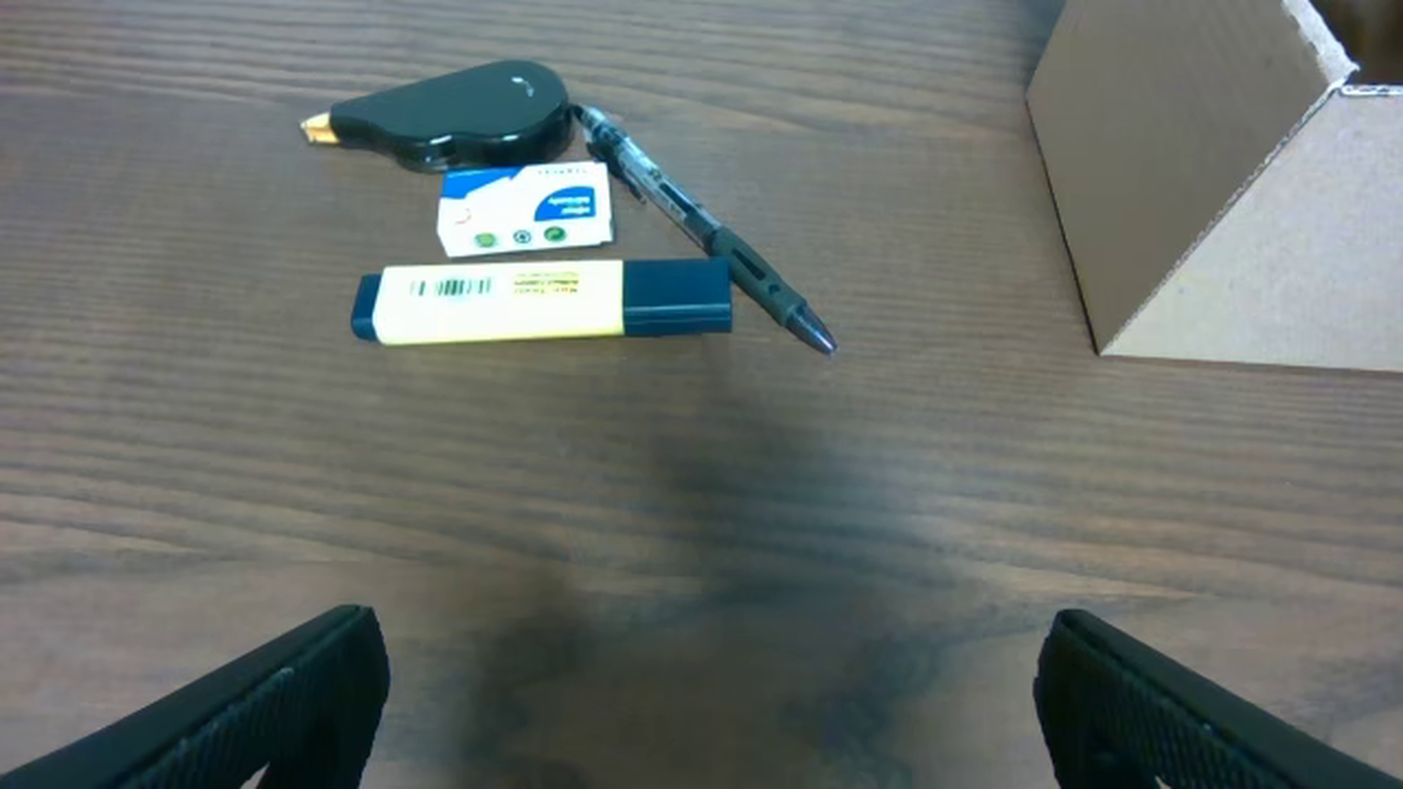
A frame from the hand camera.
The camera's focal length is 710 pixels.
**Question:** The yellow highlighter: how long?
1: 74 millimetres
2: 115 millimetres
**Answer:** 2

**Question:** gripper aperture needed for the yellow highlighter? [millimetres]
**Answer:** 25 millimetres.

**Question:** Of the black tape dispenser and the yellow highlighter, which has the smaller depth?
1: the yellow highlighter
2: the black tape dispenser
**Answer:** 1

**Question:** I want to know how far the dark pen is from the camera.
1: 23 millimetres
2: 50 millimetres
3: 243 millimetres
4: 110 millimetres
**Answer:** 3

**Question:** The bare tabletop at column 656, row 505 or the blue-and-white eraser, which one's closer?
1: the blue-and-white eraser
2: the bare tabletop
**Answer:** 2

